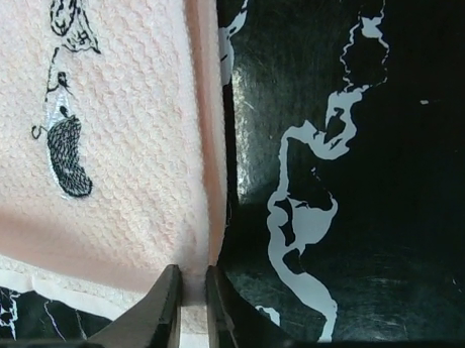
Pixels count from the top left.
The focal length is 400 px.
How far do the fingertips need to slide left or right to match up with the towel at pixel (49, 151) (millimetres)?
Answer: left: 61
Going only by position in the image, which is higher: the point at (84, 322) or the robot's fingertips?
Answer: the robot's fingertips
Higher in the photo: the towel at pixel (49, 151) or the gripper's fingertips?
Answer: the towel at pixel (49, 151)
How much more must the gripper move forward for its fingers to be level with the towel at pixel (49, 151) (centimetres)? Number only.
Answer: 5
